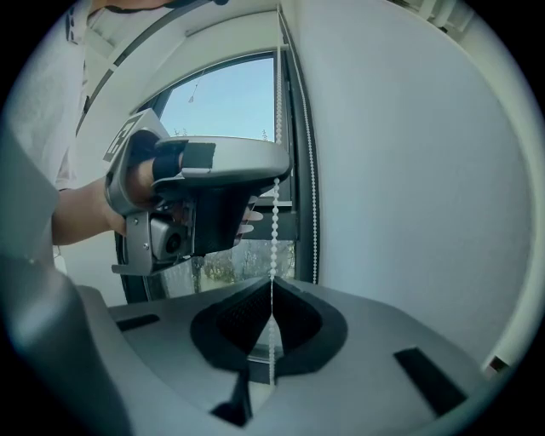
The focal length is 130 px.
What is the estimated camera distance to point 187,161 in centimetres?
8.4

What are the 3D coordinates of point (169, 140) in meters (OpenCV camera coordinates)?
(-0.087, -0.064, 0.081)

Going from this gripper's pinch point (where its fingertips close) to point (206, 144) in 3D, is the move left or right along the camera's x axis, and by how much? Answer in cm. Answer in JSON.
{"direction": "left", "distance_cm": 4.4}

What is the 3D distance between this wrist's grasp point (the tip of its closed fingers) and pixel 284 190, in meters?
0.201

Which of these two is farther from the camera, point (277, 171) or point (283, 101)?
point (283, 101)

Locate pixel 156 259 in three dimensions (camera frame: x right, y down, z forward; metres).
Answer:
(-0.107, 0.040, 0.091)

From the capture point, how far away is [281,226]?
0.277 m

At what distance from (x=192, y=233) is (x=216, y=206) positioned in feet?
0.124

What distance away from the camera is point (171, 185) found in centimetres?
9.0

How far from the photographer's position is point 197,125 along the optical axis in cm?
25.3

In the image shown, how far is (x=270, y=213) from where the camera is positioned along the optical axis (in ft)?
0.924

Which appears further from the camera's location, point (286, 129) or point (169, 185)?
point (286, 129)

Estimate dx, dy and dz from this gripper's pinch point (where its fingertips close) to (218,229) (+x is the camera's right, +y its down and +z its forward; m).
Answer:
(-0.047, -0.040, 0.017)

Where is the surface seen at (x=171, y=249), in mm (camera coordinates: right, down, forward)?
(-94, 31, 100)

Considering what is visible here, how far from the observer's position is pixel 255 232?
0.285 meters

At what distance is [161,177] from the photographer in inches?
3.47

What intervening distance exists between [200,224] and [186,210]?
0.020m

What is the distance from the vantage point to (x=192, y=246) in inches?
4.68

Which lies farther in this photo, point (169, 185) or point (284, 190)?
point (284, 190)

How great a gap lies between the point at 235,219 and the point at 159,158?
90mm

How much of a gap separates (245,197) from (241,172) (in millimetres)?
26

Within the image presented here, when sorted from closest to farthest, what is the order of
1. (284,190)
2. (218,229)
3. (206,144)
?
(206,144)
(218,229)
(284,190)

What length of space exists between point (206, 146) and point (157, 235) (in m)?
0.087

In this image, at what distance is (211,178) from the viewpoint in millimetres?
90

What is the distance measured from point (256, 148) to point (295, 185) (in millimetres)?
190

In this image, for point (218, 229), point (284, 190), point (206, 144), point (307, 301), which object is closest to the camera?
point (307, 301)

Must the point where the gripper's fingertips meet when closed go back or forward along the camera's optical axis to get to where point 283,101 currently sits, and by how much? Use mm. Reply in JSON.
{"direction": "forward", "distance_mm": 173}
